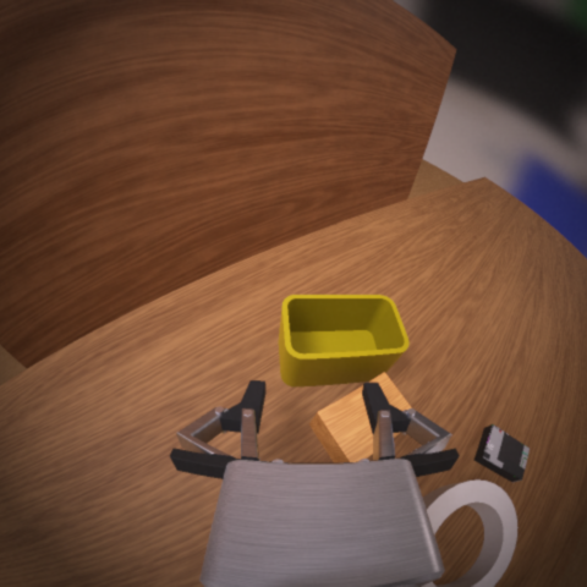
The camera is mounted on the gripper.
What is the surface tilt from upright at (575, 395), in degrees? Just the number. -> 90
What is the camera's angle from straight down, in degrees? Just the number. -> 42
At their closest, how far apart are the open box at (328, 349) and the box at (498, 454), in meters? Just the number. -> 0.12
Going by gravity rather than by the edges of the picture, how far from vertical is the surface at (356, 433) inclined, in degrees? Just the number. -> 90
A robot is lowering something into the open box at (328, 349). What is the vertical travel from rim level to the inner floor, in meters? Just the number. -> 0.05
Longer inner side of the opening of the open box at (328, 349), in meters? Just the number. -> 0.09
